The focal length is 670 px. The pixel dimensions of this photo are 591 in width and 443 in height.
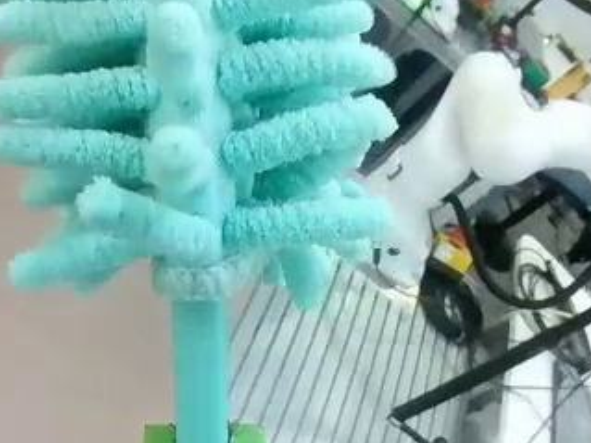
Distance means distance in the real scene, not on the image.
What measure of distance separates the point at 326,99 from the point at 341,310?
1.022 metres

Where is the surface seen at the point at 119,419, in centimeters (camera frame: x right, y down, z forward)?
(-17.1, 19.4, 62.5)

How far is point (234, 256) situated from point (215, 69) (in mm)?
30

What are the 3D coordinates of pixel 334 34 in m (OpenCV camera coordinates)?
(0.007, -0.031, 0.110)

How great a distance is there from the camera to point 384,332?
1152mm

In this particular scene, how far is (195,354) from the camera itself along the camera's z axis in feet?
0.385

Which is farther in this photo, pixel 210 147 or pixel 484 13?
pixel 484 13

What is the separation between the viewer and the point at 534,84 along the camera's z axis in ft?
7.297

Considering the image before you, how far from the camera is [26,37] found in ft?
0.328

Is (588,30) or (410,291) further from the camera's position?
(588,30)

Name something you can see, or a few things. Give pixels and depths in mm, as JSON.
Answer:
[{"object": "fluffy teal duster", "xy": [184, 63], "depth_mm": 96}]

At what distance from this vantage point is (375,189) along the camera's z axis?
1.158 metres

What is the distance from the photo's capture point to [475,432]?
42.35 inches

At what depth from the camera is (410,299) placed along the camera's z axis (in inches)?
48.53

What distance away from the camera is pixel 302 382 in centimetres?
98.7

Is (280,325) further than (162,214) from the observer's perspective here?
Yes

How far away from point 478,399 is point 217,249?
1.149m
